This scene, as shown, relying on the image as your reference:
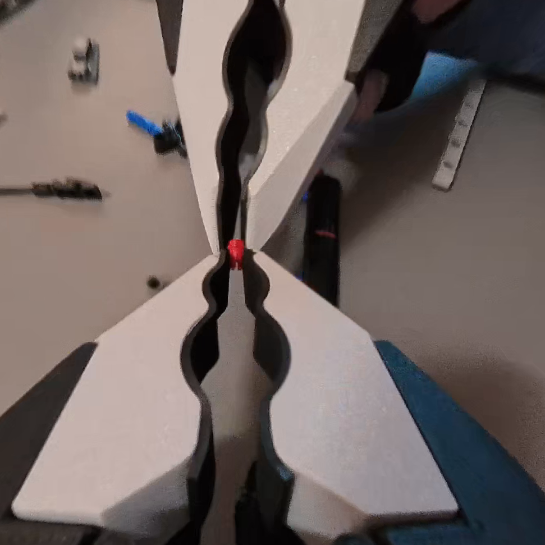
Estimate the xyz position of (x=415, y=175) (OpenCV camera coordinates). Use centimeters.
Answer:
(7.1, -4.8, 24.3)

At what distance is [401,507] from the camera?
0.208 feet

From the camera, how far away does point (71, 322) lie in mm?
183

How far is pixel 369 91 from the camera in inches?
6.86

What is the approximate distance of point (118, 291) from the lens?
0.192 meters

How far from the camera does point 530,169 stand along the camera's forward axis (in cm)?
25.3

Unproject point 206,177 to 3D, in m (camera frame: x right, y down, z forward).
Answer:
(-0.023, -0.031, 0.153)

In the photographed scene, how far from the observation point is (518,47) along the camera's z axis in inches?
9.51

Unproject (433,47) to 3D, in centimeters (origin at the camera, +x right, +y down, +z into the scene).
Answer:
(7.9, -11.2, 24.5)

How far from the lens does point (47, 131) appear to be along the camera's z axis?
23.6cm

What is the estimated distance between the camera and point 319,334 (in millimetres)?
97

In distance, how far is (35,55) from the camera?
26.5cm
